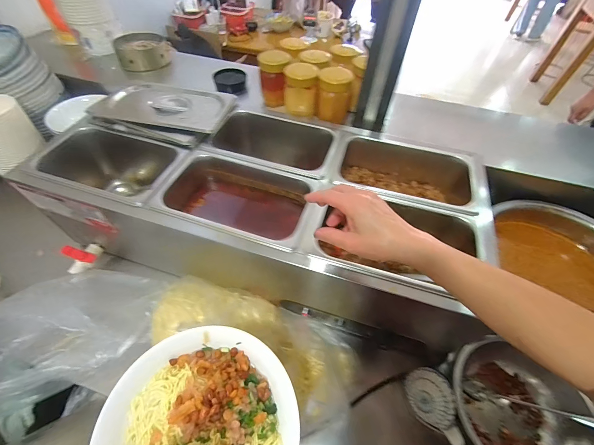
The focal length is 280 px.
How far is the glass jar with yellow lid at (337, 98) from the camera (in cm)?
62.1
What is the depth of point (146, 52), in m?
0.794
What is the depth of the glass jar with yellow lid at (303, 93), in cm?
61.6
